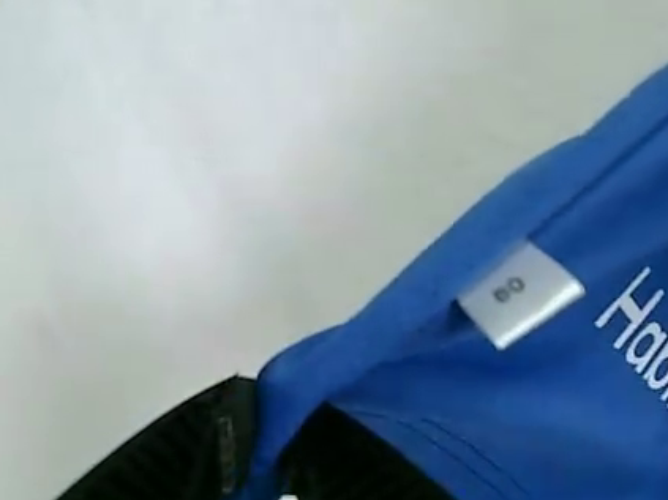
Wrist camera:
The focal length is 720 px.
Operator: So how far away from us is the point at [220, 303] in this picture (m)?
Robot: About 0.293 meters.
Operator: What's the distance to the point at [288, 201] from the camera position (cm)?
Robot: About 28.8 centimeters.
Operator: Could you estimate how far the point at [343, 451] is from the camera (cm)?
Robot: About 11.6 centimeters.
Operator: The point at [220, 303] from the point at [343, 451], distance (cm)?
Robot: About 18.4 centimeters.
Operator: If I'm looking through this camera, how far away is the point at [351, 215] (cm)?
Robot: About 28.1 centimeters.
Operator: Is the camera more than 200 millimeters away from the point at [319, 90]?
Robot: Yes.
